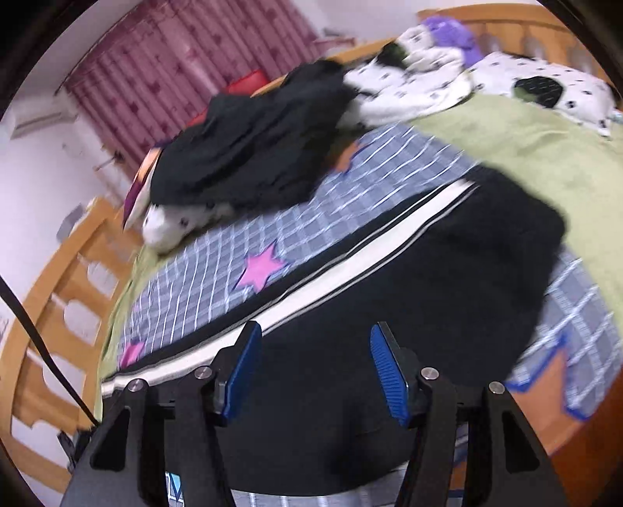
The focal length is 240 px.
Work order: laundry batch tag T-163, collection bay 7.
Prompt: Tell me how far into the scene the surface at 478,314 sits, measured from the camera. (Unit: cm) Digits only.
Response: 18.6

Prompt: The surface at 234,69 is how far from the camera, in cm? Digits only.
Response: 158.2

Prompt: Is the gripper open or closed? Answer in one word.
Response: Open

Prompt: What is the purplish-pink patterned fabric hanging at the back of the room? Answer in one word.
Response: Curtain

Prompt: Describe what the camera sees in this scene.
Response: A two-fingered black gripper with blue pads is held over a bed in a bedroom. A black garment with a white stripe lies across a checked cover with star shapes, and more fabrics and pillows are piled farther back. Patterned curtains hang in the background, and an air conditioner is mounted on the wall.

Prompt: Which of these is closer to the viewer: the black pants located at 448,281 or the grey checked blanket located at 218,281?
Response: black pants

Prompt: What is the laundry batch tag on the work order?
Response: The laundry batch tag is T-163.

